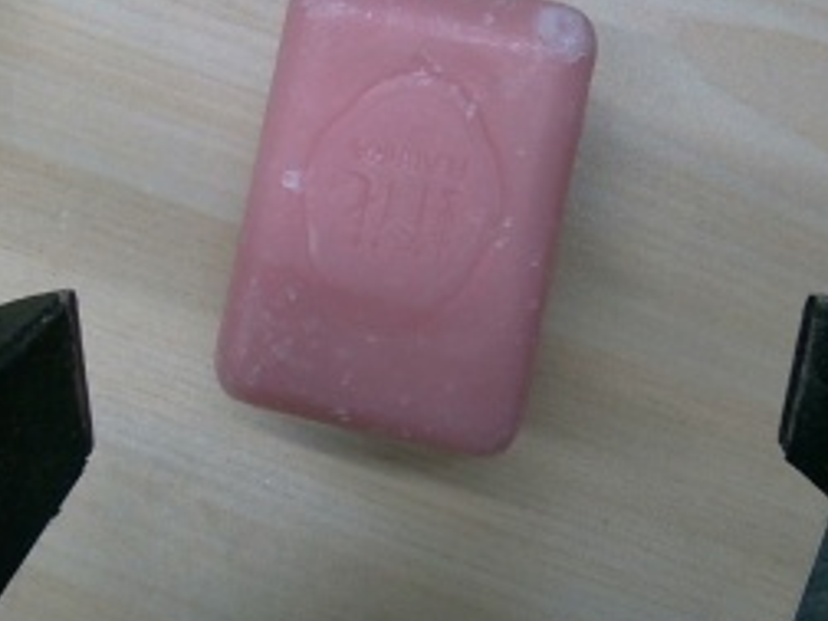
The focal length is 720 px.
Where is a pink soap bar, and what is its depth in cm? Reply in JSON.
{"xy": [432, 70], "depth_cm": 11.5}
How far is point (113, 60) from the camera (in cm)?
15.0
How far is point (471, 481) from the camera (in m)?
0.142
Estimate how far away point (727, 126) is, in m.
0.140
